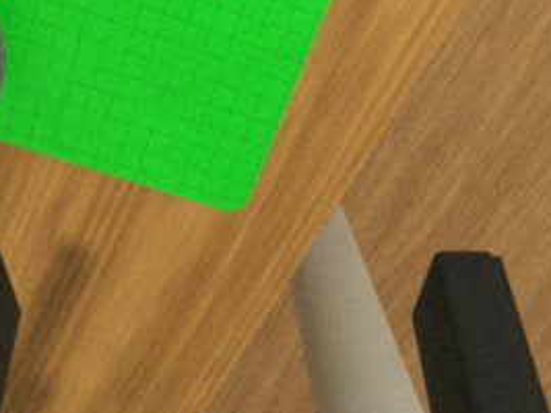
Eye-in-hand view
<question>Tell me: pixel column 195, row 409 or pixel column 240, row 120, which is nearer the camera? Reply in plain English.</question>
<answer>That's pixel column 240, row 120.</answer>
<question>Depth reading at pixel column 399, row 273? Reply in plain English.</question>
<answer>Roughly 1.288 m.</answer>
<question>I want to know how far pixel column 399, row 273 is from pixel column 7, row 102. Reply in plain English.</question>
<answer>It's about 0.964 m.</answer>
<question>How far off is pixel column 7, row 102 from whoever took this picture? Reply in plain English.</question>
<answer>Depth: 0.416 m.</answer>
